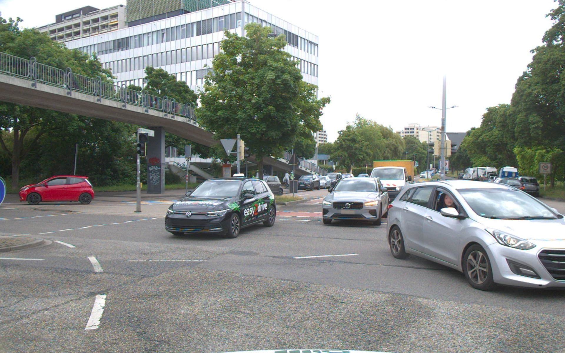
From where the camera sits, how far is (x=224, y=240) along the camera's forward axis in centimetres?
1148

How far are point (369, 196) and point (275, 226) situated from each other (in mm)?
3034

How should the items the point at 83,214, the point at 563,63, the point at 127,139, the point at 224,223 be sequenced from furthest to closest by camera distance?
the point at 127,139 > the point at 563,63 > the point at 83,214 > the point at 224,223

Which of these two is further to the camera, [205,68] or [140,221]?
[205,68]

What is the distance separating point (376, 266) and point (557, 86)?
31.5 m

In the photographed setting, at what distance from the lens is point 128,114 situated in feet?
98.8

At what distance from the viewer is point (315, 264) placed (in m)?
8.58

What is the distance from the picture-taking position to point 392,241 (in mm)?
9447

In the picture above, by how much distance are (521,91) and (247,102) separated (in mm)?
22389

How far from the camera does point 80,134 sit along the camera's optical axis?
34917 mm

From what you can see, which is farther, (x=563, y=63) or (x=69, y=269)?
(x=563, y=63)

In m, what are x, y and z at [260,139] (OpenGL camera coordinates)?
(-1.43, 1.76, -25.96)

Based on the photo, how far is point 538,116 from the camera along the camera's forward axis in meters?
41.2

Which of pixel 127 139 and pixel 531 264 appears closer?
pixel 531 264

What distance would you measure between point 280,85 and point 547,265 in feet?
60.5

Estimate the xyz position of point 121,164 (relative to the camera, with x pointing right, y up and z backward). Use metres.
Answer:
(-14.77, 0.75, -42.49)

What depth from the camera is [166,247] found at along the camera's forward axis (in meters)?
10.2

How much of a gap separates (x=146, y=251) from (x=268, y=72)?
1539cm

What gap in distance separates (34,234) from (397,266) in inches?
377

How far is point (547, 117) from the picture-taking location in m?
37.0

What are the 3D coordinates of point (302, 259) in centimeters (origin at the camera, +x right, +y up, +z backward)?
(29, -155, -903)

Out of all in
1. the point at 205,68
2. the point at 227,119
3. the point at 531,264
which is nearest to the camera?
the point at 531,264

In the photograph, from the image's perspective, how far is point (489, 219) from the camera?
6800 millimetres
